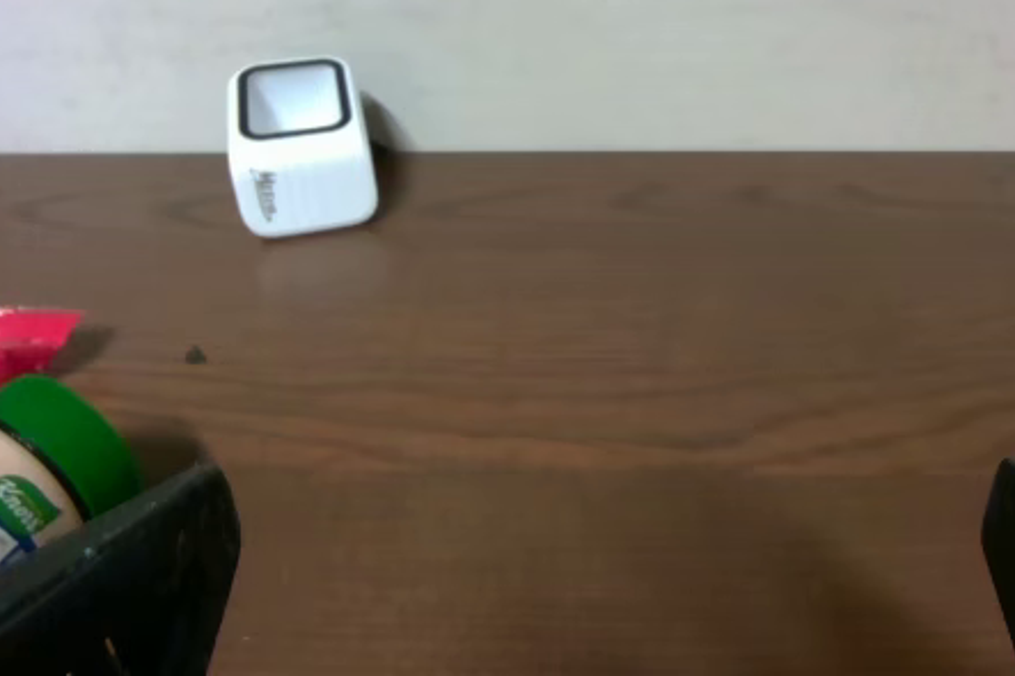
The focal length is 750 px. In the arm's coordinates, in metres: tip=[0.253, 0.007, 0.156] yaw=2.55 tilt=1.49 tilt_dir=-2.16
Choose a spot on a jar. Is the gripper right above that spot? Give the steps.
Jar: at (19, 468)
Where the gripper would land: below the image
Error right in the image ≈ -0.195 m
Error up in the image ≈ 0.111 m
Image right, in the arm's axes = (cos(yaw), sin(yaw)) = (cos(2.55), sin(2.55)) = (-0.830, 0.558)
Image up, in the arm's axes = (-sin(yaw), cos(yaw)) = (-0.558, -0.830)
Move = error right · image right + error up · image up = -0.195 · (-0.830, 0.558) + 0.111 · (-0.558, -0.830) = (0.100, -0.201) m
Target = tip + move = (0.253, 0.007) + (0.100, -0.201) = (0.353, -0.194) m
Length of the move = √(0.100² + (-0.201)²) = 0.225 m
Lined up (within 0.02 m)? 0.225 ≥ 0.02, so no
